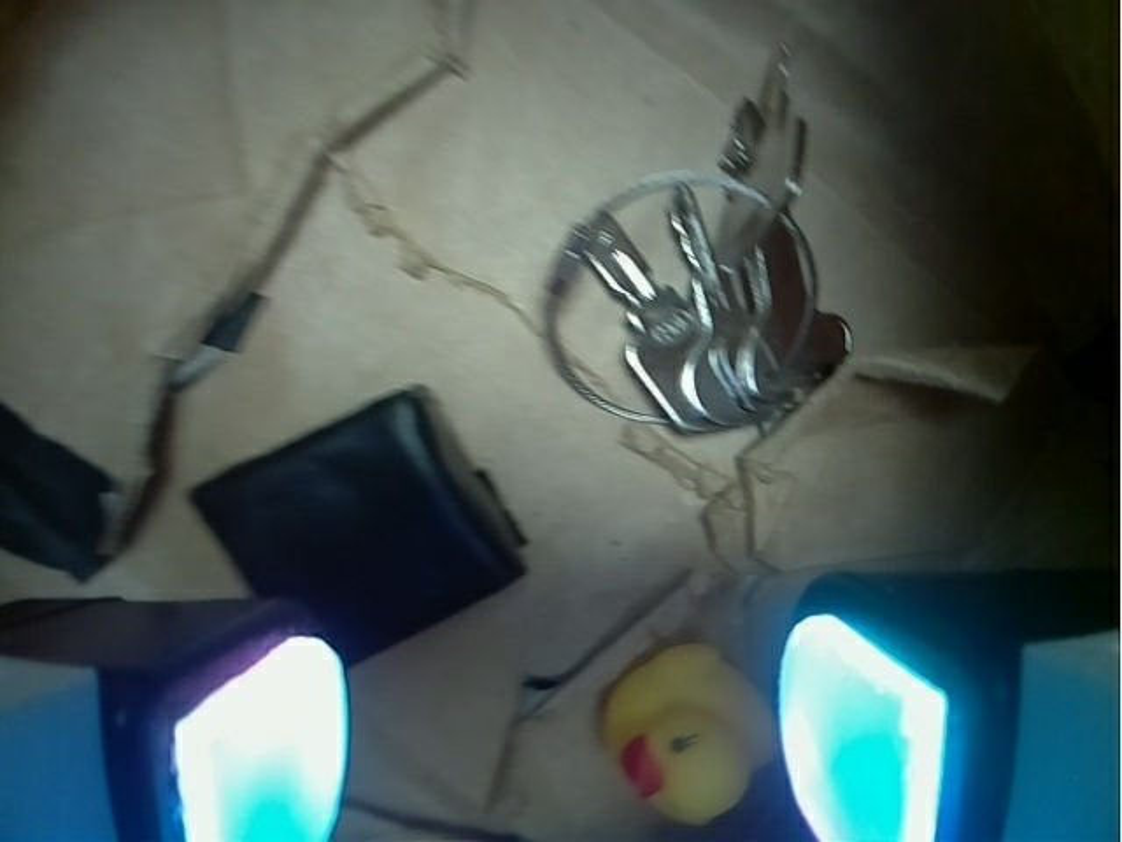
Quick check: width of the yellow duck at pixel column 688, row 732? Answer in a sentence.
=> I'd put it at 3 cm.
